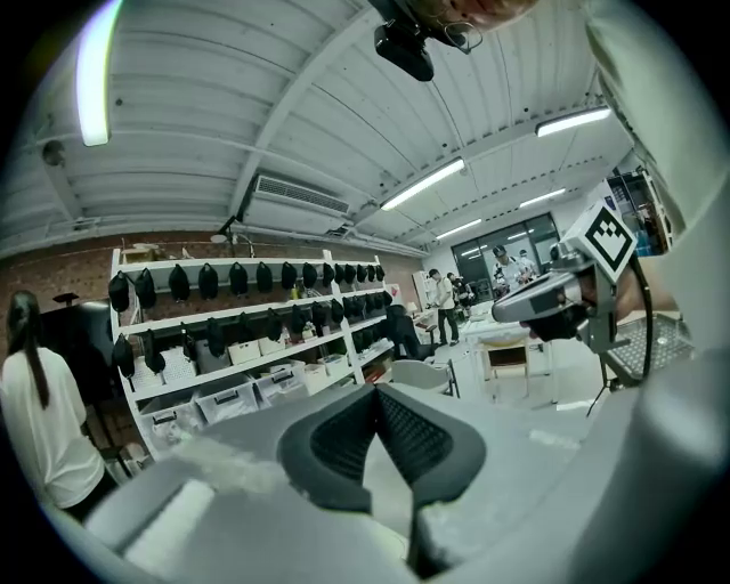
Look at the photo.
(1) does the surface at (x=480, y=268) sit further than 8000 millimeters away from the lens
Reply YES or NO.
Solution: NO
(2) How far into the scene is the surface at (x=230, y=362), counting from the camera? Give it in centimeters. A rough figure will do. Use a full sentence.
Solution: Looking through the camera, the surface at (x=230, y=362) is about 103 centimeters away.
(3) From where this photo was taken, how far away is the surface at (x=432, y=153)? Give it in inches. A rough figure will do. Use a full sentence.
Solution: The depth of the surface at (x=432, y=153) is 65 inches.
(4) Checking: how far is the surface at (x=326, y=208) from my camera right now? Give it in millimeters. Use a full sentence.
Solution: The surface at (x=326, y=208) has a depth from the camera of 1921 millimeters.
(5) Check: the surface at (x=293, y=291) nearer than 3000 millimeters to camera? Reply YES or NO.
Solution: YES
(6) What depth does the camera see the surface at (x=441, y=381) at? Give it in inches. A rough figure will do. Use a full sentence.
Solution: Looking through the camera, the surface at (x=441, y=381) is about 43 inches away.
